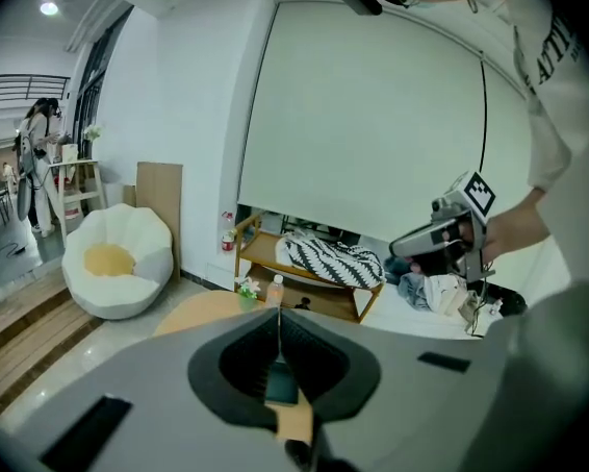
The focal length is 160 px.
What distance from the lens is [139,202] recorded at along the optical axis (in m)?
1.033

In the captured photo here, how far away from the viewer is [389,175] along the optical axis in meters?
0.917

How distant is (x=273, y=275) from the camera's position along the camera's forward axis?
37.57 inches

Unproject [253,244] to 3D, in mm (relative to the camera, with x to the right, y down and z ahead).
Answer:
(-214, 44, 800)

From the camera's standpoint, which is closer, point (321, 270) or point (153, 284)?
point (321, 270)

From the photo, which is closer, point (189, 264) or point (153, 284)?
point (153, 284)

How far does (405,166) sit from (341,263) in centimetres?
81.6

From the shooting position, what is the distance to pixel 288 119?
89.4cm

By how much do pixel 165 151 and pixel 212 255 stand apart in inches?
35.32

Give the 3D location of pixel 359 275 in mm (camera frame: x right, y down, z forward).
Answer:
(261, 157, 603)

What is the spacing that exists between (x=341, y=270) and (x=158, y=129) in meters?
1.585

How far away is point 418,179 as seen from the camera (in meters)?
0.887

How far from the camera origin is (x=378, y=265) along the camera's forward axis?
26.09 inches

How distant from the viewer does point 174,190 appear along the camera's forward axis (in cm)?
96.0

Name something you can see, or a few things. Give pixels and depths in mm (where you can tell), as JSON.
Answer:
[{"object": "wooden shelf", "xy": [306, 292], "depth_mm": 899}, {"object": "white beanbag chair", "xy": [117, 262]}, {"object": "table", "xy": [202, 311], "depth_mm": 581}]

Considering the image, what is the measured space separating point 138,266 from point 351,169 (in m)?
1.629

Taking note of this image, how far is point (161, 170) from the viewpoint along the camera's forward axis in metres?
0.928

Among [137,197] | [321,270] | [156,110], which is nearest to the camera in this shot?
[321,270]
